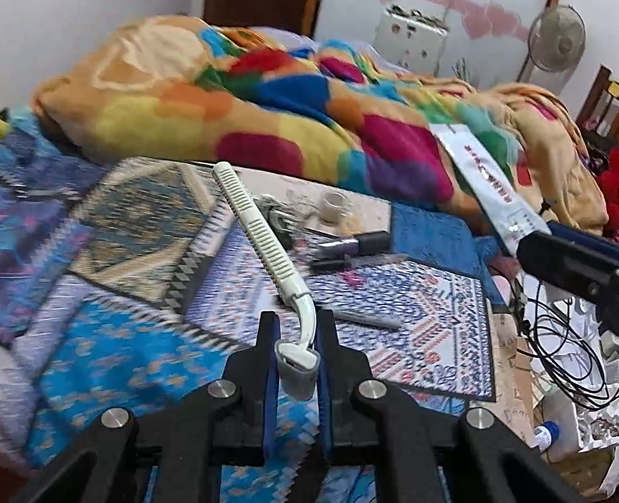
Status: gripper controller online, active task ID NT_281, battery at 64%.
Now find how far pixel (526, 401) is from the pen at (366, 319). (in cm) Tell me briefly.
From the pen at (366, 319) to pixel (526, 401) it is 28.3 cm.
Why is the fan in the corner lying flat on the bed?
It isn't on the bed; the fan is standing upright in the background at the upper right.
Which of the dark lipstick-like tube at (354, 242) and pixel (84, 152) is at the greater distance from the camera? Use a full sentence.
Of the dark lipstick-like tube at (354, 242) and pixel (84, 152), the one with the larger depth is pixel (84, 152).
Say which is nearer to the lens: pixel (526, 401) or the patterned blue bed cover at (116, 368). Use a full sentence.
Of pixel (526, 401) and the patterned blue bed cover at (116, 368), nearest the camera position is the patterned blue bed cover at (116, 368).
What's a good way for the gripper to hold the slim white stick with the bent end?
Keep a gentle but steady grip on it and move slowly so the long end doesn't swing into anything.
Estimate how far from the lens the colourful blanket at (274, 108) is. (in cm) Use a full sentence.
From the viewpoint of this photo, the colourful blanket at (274, 108) is 58.5 cm away.
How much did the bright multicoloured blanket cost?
I can't tell its price from a photo.
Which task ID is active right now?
The active task ID is NT_281.
